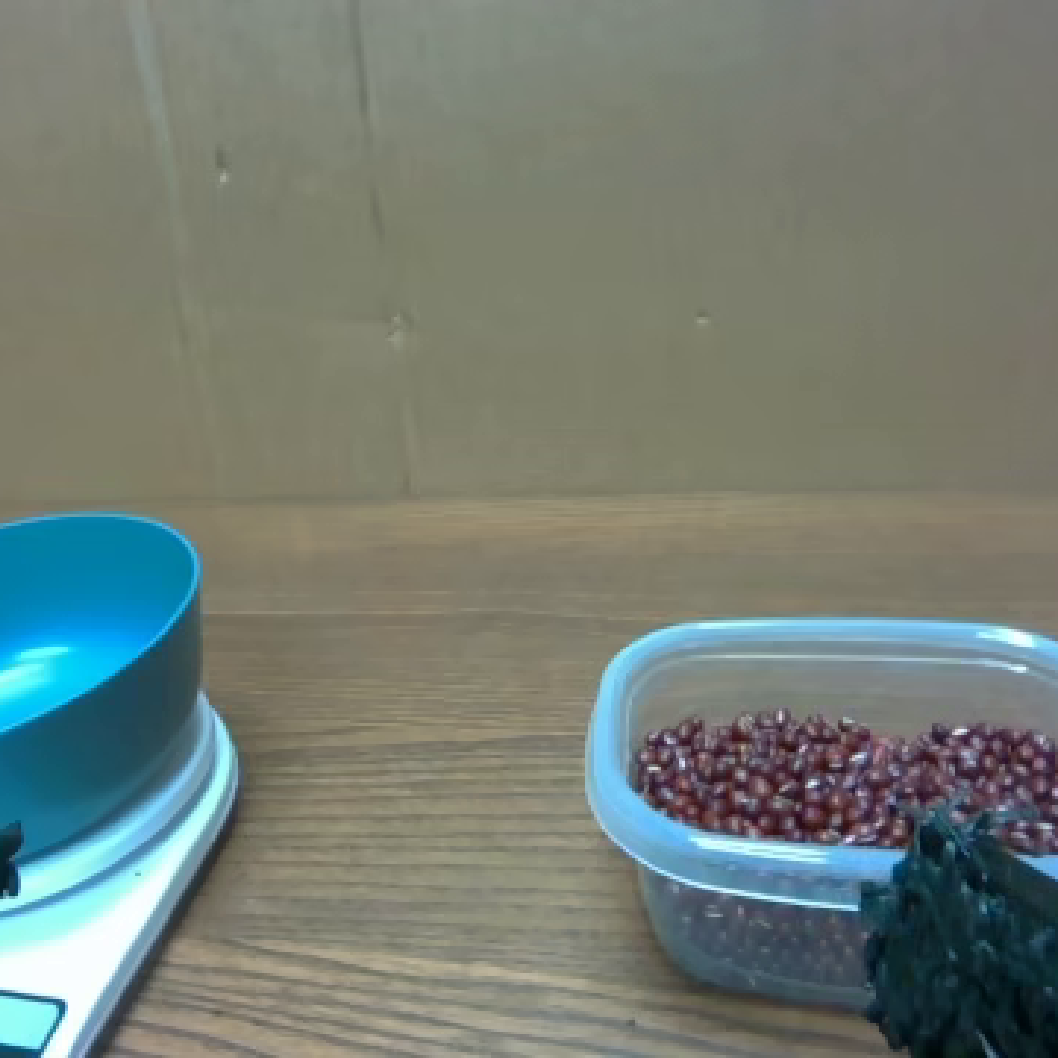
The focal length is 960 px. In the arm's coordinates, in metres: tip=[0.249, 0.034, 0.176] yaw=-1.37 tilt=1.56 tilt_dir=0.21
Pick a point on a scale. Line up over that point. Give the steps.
Scale: at (54, 953)
Going straight down, the gripper lands: below the image
Gap right in the image ~ -0.141 m
Gap up in the image ~ 0.142 m
Image right, in the arm's axes = (cos(yaw), sin(yaw)) = (cos(-1.37), sin(-1.37)) = (0.199, -0.980)
Image up, in the arm's axes = (-sin(yaw), cos(yaw)) = (0.980, 0.199)
Move = gap right * image right + gap up * image up = -0.141 * (0.199, -0.980) + 0.142 * (0.980, 0.199) = (0.111, 0.166) m
Target = tip + move = (0.249, 0.034) + (0.111, 0.166) = (0.360, 0.200) m
Length of the move = sqrt(0.111**2 + 0.166**2) = 0.200 m
Already lined up (within 0.02 m)? 0.200 >= 0.02, so no
